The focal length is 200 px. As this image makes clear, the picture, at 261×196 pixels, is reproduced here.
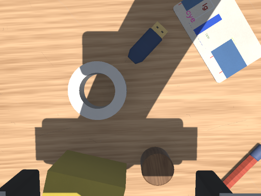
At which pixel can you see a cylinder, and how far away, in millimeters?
(156,166), 178 millimeters

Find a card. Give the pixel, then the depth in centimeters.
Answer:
(219, 35), 19.2 centimeters

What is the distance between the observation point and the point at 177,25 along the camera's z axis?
0.629 feet

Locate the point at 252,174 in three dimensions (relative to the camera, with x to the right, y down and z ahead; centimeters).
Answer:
(12.4, 7.8, 20.2)

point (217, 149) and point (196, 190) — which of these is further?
point (217, 149)

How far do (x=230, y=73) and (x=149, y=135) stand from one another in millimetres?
99

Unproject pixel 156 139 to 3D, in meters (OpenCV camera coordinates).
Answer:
(0.026, 0.041, 0.199)

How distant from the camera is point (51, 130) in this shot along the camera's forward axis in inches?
7.81

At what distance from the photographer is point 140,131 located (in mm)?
199

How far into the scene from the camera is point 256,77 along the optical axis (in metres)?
0.195

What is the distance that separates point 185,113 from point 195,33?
0.078 m

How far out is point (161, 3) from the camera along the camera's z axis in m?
0.190

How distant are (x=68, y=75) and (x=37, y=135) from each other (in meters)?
0.067

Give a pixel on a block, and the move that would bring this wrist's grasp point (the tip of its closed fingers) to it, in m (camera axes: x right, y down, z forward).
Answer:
(85, 177), offset (-0.027, 0.004, 0.027)

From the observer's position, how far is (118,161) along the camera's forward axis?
201mm

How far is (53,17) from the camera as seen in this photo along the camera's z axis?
19.1 cm

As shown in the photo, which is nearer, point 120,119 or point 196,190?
point 196,190

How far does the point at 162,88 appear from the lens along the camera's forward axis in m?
0.196

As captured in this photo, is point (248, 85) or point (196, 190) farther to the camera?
point (248, 85)

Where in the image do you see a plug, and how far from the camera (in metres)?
[147,43], 0.186 metres

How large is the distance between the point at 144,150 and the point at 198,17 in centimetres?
14.0
